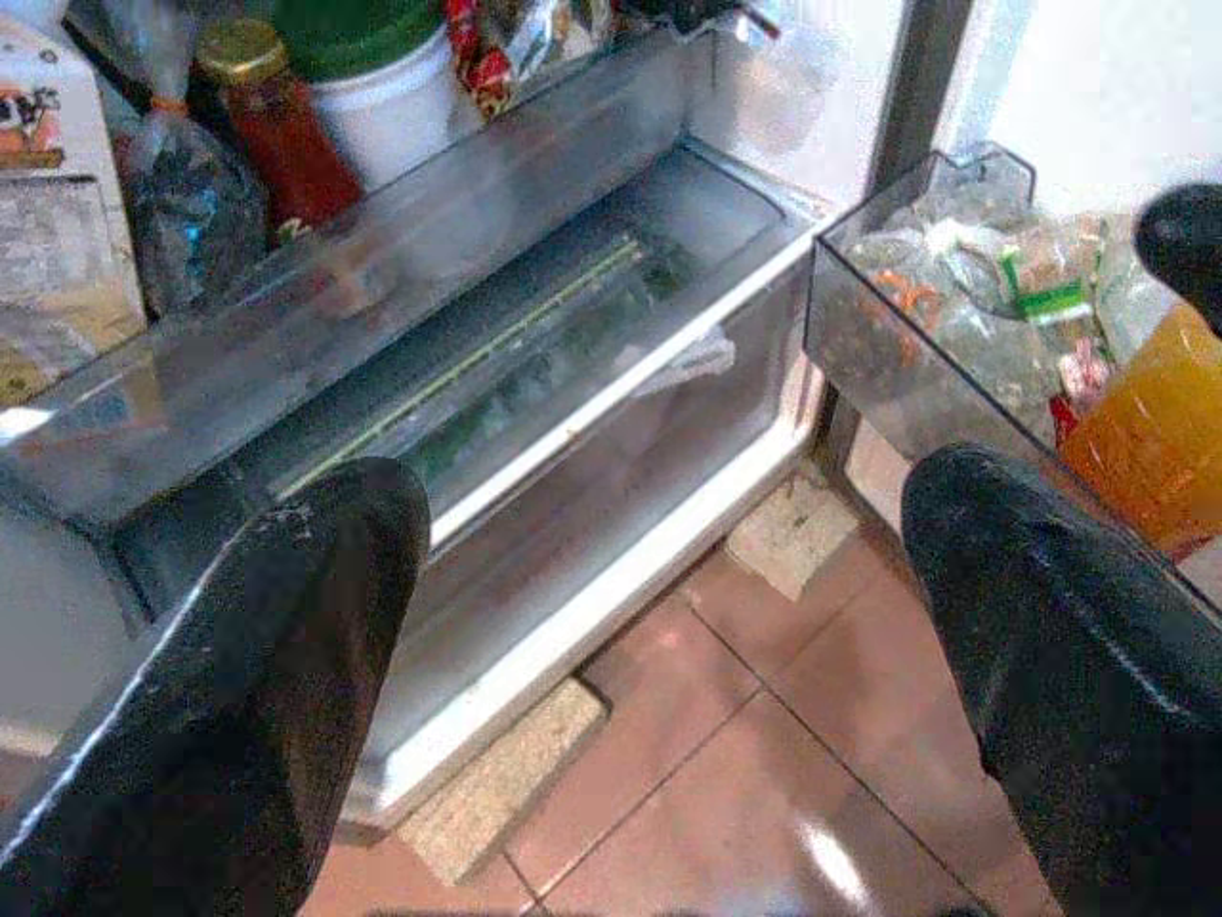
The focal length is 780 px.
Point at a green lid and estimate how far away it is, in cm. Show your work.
Position in the image: (337, 39)
Endpoints: (285, 41), (424, 41)
Apparent span = 424 − 285 = 139 px
Physical span ≈ 6.4 cm
Distance = focal length × physical span ÷ apparent span = 780 × 6.4 ÷ 139 = 35.9 cm
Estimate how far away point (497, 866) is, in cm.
69.7
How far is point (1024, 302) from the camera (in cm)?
34.0
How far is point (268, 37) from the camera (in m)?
0.34
